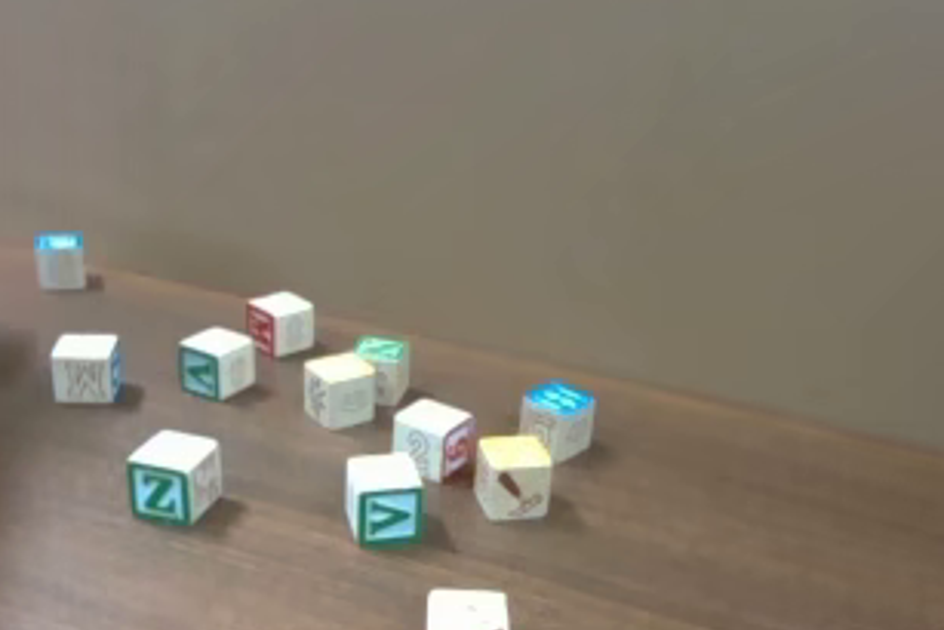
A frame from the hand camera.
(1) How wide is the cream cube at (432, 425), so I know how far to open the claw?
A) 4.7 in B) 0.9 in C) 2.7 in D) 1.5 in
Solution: D) 1.5 in
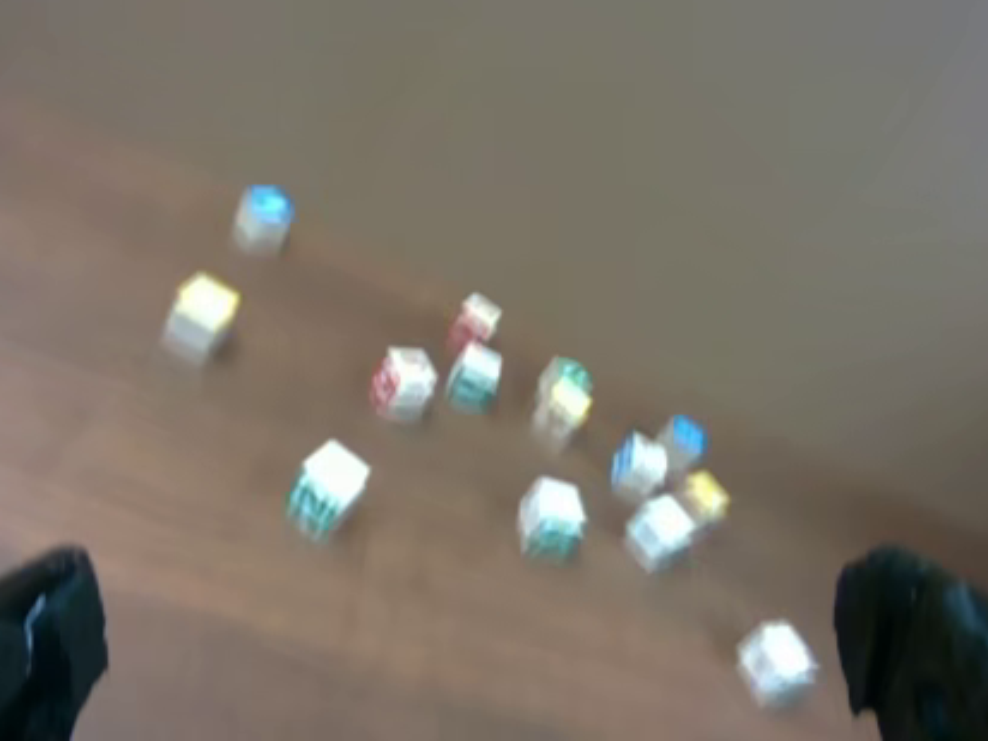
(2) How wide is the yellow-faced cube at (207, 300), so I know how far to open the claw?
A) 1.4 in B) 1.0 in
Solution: A) 1.4 in
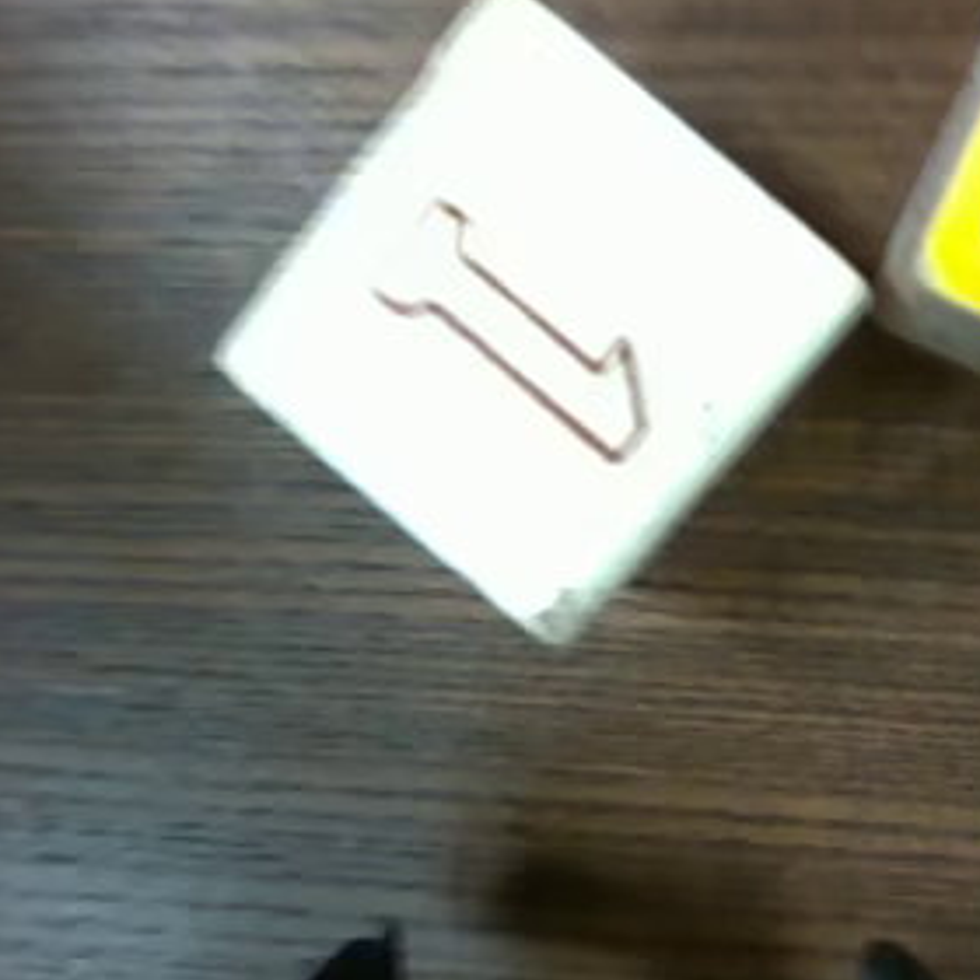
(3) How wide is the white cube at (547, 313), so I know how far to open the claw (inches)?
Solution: 1.2 in
